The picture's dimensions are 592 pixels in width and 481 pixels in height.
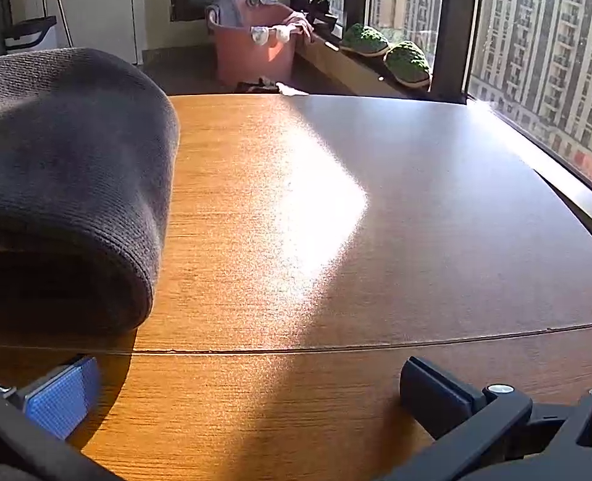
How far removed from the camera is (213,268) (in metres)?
0.205

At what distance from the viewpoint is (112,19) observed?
2.090 metres

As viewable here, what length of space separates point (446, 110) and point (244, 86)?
148.0 cm

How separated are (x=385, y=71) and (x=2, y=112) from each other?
157.3cm

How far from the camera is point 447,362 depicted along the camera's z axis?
0.560ft

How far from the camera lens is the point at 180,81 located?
6.588 ft

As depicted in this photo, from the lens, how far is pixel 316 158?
296 millimetres

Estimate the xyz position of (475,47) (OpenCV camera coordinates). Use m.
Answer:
(0.540, -0.570, 1.213)

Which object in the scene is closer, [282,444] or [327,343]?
[282,444]

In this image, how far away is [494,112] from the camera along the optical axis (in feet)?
3.975

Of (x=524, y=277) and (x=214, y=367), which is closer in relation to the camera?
(x=214, y=367)

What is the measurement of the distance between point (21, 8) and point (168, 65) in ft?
2.834

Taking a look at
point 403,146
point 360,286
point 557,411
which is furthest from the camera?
point 403,146

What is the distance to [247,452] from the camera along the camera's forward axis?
13.3cm

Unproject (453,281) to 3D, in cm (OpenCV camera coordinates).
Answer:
(7.5, 1.9, 21.2)

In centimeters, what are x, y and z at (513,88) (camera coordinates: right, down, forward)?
(60.0, -41.5, 112.0)

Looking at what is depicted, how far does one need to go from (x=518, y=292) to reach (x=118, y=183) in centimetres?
18.6

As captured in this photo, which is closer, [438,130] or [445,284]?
[445,284]

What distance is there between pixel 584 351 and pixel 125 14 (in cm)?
250.4

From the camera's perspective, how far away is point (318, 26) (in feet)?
6.777

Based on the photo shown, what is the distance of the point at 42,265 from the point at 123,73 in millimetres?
105

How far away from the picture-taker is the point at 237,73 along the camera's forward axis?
191.0 centimetres

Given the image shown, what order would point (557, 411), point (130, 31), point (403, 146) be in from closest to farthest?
point (557, 411) → point (403, 146) → point (130, 31)
